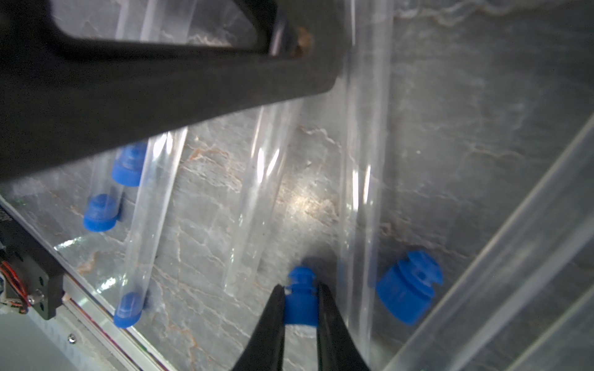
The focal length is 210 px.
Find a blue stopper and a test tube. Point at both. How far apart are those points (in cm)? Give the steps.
Blue stopper: pixel (405, 290), depth ≈ 7.3 cm
Test tube: pixel (275, 126), depth ≈ 8.6 cm
Offset in the image plane ≈ 7.4 cm
Depth offset = 8.6 - 7.3 = 1.3 cm
Straight-line distance = sqrt(offset in the image plane^2 + depth offset^2) = sqrt(7.4^2 + 1.3^2) = 7.5 cm
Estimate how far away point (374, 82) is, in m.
0.071
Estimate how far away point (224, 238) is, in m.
0.110
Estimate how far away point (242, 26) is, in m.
0.082
